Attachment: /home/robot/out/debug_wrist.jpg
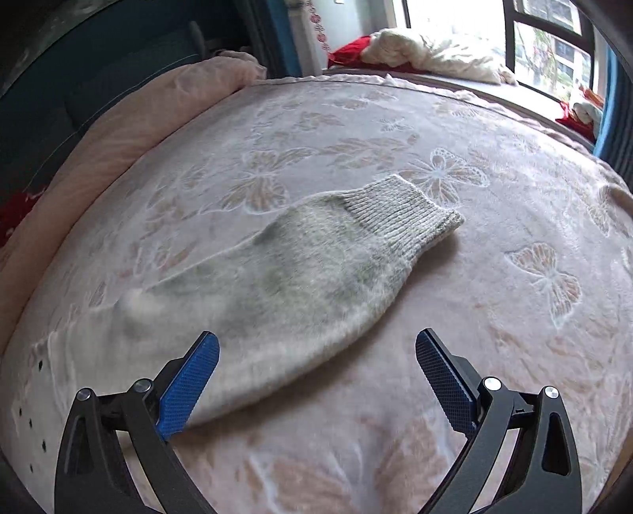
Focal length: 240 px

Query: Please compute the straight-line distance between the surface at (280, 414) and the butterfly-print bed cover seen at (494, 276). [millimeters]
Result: 172 mm
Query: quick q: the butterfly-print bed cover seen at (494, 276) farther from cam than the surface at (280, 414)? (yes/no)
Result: yes
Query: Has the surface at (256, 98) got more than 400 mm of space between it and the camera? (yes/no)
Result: yes
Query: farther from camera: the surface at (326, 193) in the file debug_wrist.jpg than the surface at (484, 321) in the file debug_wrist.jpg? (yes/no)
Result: yes
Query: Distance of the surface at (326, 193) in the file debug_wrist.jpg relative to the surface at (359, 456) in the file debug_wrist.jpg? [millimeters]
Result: 206 mm
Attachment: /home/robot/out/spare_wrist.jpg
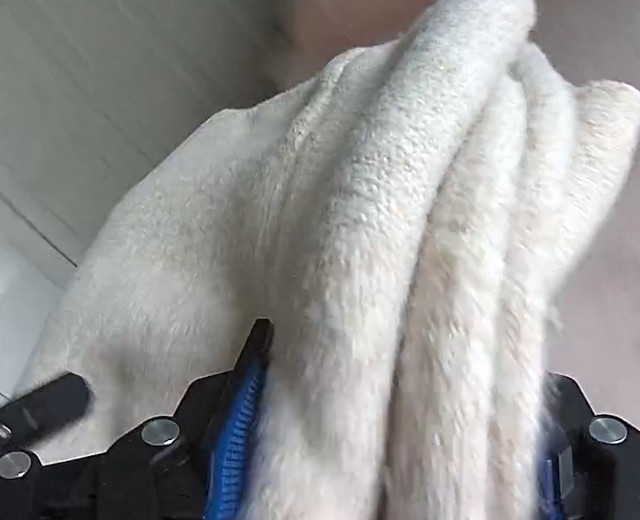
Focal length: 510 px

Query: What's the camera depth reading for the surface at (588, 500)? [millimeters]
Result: 67 mm
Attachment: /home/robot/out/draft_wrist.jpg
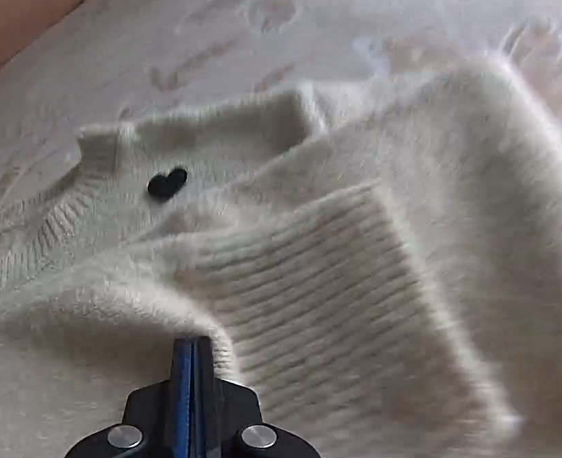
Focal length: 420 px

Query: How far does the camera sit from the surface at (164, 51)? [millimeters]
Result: 287 mm
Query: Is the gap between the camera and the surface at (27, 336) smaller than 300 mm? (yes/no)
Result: yes
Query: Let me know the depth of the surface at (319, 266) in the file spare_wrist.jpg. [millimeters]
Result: 98 mm
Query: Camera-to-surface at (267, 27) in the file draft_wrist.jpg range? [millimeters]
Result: 256 mm
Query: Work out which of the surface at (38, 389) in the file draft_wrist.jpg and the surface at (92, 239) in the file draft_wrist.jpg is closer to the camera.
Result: the surface at (38, 389) in the file draft_wrist.jpg
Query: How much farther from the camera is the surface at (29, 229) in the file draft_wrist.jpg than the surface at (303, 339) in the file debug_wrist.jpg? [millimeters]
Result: 70 mm
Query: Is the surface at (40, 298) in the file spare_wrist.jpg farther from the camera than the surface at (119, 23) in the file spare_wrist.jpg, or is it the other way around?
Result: the surface at (119, 23) in the file spare_wrist.jpg
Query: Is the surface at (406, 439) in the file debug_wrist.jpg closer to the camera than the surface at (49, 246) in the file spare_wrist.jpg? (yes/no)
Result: yes
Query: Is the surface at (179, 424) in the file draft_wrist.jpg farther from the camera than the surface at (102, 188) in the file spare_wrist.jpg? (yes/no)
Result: no
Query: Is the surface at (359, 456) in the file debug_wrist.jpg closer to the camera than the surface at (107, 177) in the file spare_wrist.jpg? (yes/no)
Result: yes
